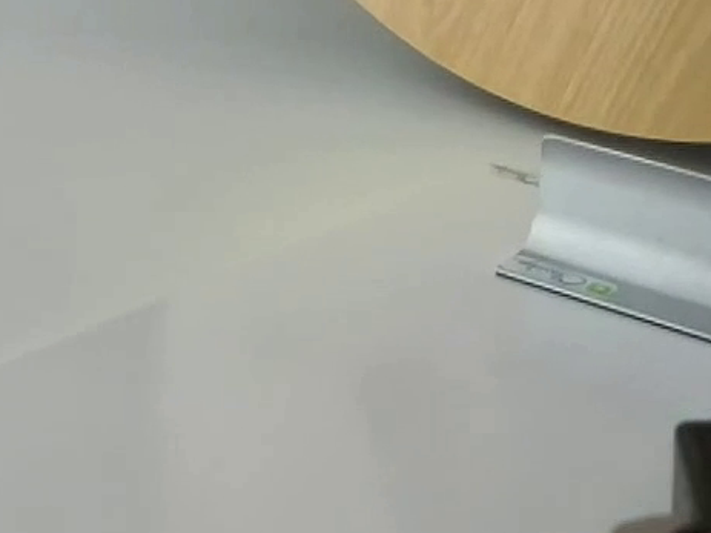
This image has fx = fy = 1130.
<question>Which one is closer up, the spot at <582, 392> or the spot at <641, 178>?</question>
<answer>Looks like the spot at <582, 392>.</answer>
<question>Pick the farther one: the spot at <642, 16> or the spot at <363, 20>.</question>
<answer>I'd go with the spot at <363, 20>.</answer>
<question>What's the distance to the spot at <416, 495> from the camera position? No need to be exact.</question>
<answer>Somewhere near 336mm.</answer>
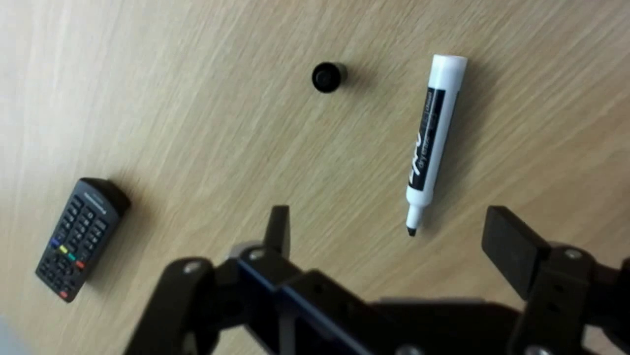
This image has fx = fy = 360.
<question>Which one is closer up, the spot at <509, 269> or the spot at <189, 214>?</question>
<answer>Looks like the spot at <509, 269>.</answer>
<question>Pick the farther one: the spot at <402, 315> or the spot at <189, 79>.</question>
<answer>I'd go with the spot at <189, 79>.</answer>
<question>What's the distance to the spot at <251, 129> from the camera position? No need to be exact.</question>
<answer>Somewhere near 269mm.</answer>
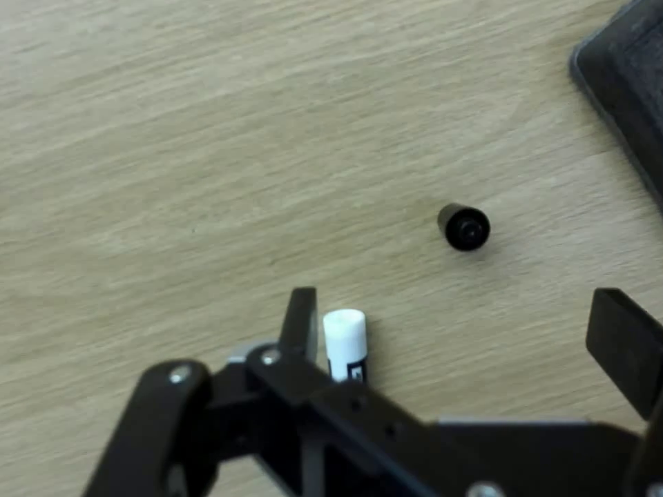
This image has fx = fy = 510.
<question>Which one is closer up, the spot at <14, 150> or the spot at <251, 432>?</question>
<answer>Looks like the spot at <251, 432>.</answer>
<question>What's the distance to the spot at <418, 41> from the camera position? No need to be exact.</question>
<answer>Somewhere near 209mm.</answer>
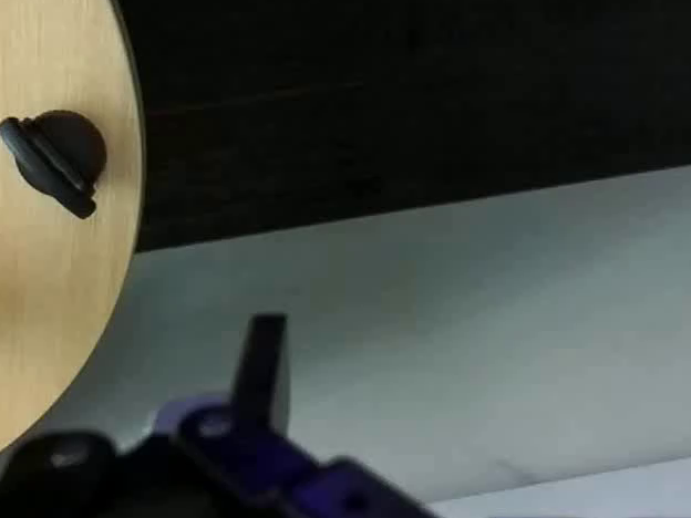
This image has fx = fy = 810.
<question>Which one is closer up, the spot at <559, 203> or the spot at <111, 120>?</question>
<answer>Looks like the spot at <111, 120>.</answer>
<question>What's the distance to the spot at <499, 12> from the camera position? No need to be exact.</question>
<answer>Somewhere near 1439mm.</answer>
